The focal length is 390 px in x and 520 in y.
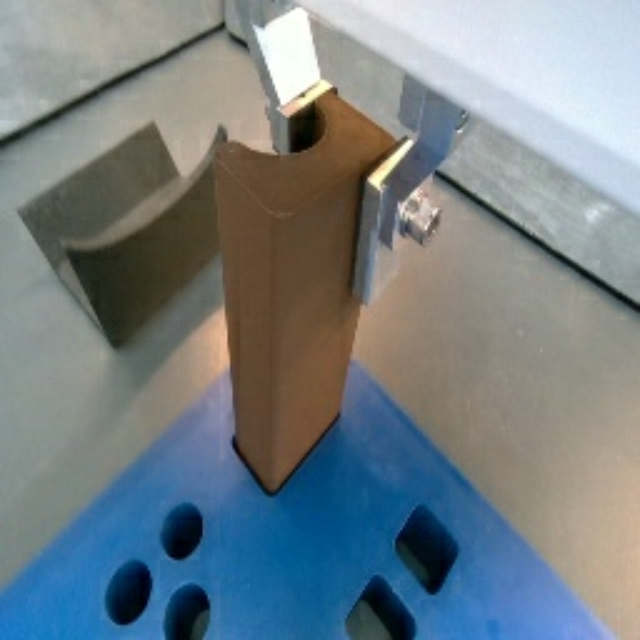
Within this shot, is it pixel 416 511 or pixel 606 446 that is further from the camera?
pixel 606 446

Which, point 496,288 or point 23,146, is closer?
point 496,288

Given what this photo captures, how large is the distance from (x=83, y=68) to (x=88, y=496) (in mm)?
355

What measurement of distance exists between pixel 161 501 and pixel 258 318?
9.7 cm

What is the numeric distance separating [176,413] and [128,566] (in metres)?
0.092

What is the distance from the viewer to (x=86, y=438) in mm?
245

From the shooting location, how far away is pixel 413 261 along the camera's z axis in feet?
1.071

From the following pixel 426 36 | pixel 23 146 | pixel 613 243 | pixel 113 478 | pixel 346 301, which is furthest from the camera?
pixel 23 146

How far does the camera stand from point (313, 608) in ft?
0.532

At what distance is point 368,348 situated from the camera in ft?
0.934

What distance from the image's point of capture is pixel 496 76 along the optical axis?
0.069 metres

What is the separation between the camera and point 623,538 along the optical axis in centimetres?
23.0

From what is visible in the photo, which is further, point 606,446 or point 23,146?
point 23,146

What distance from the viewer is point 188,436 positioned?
20.0 centimetres

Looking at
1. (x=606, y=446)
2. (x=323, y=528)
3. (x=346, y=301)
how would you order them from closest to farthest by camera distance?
(x=346, y=301) → (x=323, y=528) → (x=606, y=446)

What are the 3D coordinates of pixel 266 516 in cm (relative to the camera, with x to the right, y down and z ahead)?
(-2.2, 6.9, 18.6)

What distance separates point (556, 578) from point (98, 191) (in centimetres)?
35.7

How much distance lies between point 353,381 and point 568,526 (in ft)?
0.478

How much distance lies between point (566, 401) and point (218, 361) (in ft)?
0.799

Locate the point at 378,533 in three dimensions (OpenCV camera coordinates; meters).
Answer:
(0.031, 0.075, 0.184)

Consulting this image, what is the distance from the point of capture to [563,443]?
256 mm

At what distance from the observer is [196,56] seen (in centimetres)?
47.0

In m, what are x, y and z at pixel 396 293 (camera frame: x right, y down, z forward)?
(0.066, -0.017, 0.309)
